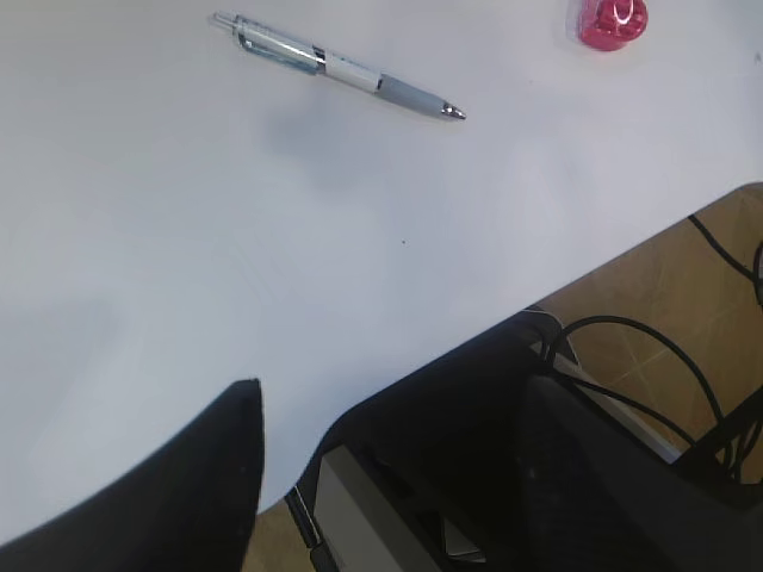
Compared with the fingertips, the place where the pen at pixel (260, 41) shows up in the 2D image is higher.
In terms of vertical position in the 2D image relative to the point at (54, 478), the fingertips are further up.
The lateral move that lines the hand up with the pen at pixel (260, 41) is 2.8 in to the left.
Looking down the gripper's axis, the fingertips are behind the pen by 9.6 in.
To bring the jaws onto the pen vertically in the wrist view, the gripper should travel 2.9 in up.
